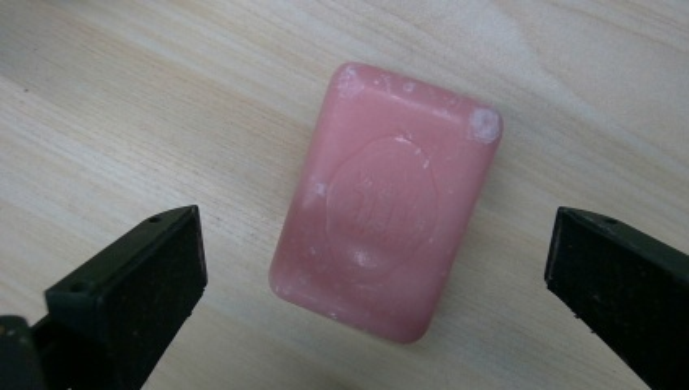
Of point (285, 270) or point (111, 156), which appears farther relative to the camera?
point (111, 156)

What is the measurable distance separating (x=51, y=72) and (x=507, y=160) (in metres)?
0.18

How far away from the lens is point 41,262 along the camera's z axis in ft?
0.49

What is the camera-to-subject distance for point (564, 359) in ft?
0.43

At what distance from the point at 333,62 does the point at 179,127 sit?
2.54 inches

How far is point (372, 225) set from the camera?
10.3 cm

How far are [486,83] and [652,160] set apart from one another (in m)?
0.06

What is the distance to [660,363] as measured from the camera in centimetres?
6.4

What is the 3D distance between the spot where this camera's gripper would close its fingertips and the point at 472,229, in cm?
4.2

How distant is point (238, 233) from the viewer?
5.46 inches

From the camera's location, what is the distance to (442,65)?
12.5cm

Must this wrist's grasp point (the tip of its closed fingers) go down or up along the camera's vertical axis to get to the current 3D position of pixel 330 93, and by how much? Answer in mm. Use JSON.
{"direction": "up", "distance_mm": 38}

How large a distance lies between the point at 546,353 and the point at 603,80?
10.1cm

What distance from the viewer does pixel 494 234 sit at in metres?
0.13

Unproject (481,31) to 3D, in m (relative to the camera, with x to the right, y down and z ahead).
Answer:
(0.048, -0.057, 0.122)

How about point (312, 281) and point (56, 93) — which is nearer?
point (312, 281)

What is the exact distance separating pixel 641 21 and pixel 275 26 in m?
0.12

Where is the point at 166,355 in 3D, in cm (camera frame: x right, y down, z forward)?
(-7.4, 6.7, 14.7)

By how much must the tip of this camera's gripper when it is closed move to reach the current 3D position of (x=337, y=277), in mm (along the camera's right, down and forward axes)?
(-11, 16, -7)

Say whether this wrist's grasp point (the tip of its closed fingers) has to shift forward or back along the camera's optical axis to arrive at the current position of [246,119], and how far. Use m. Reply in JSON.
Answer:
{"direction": "forward", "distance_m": 0.021}

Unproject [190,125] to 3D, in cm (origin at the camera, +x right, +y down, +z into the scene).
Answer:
(-5.9, -2.7, 13.6)

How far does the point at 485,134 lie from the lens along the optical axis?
0.324ft

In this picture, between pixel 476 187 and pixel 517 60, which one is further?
pixel 517 60

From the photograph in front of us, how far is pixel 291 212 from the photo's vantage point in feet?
0.35

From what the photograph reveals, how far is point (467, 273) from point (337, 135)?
0.07 m
